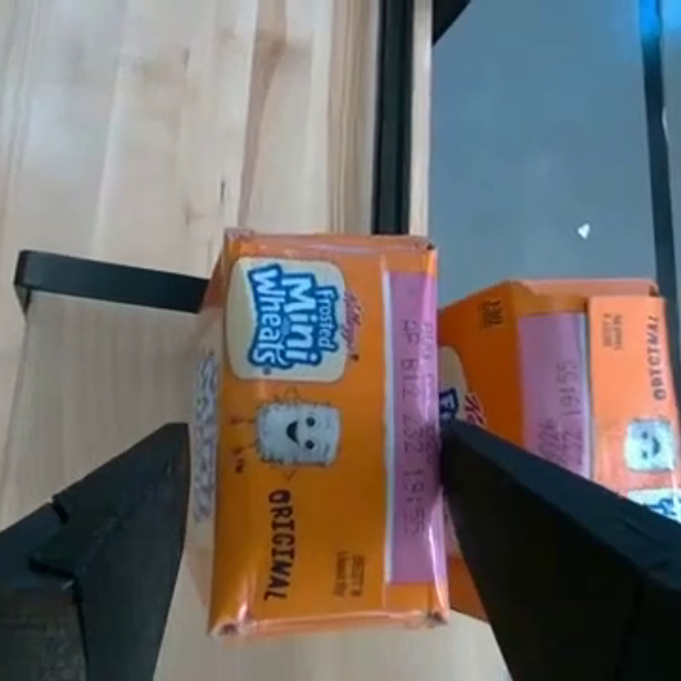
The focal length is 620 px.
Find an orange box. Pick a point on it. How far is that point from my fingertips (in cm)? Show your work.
Where the fingertips would meet: at (325, 445), depth ≈ 10.9 cm
Orange box: at (314, 523), depth ≈ 10.0 cm
Ahead = object depth - fingertip depth = 10.0 - 10.9 = -0.9 cm
Right of the fingertips ≈ -0.2 cm
Down from the fingertips ≈ 1.1 cm
Straight-line distance = √(ahead² + right² + down²) = √((-0.9)² + (-0.2)² + 1.1²) = 1.4 cm
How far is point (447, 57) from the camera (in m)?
1.628
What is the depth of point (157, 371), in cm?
22.1
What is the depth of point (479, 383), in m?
0.135
